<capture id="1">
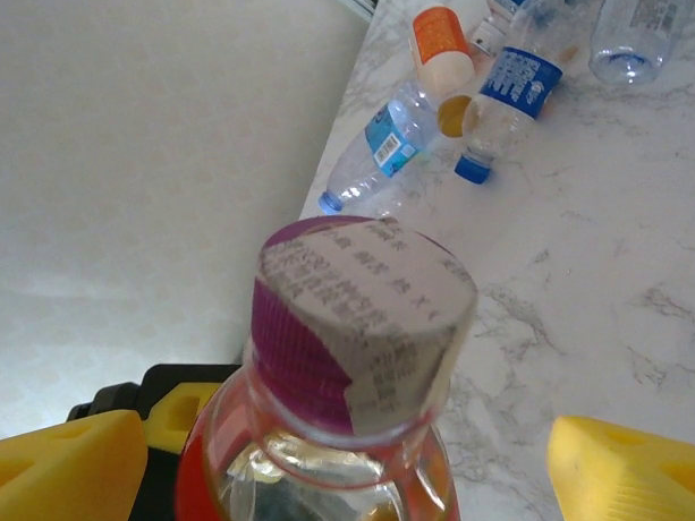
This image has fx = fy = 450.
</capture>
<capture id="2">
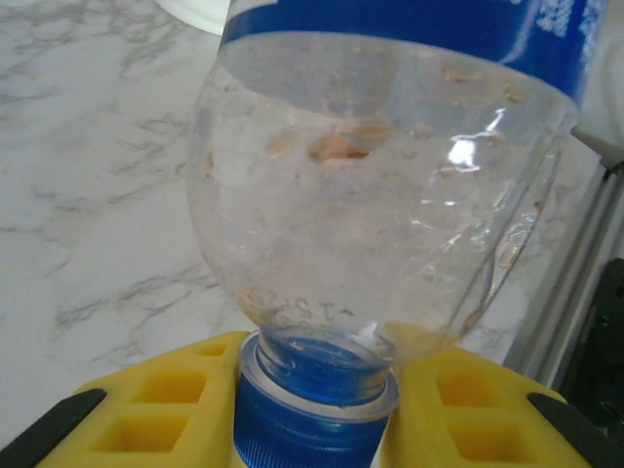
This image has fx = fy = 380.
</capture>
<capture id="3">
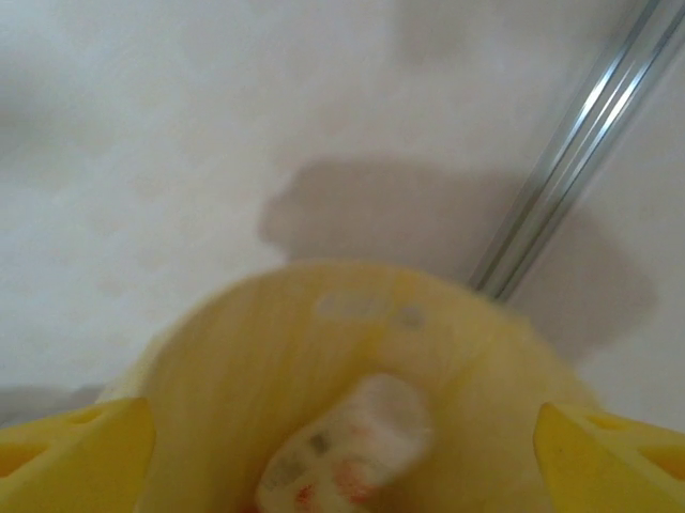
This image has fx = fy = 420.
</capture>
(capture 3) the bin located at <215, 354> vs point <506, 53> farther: point <506, 53>
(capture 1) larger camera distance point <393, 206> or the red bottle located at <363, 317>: point <393, 206>
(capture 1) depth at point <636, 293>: 28.5 centimetres
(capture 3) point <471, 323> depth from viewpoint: 30.2 centimetres
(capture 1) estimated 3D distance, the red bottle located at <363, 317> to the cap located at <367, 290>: 0.5 centimetres
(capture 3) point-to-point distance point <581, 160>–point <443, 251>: 15.0 centimetres
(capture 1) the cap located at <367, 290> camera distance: 5.8 centimetres
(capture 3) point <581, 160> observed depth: 37.2 centimetres
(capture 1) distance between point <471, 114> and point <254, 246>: 48.4 centimetres
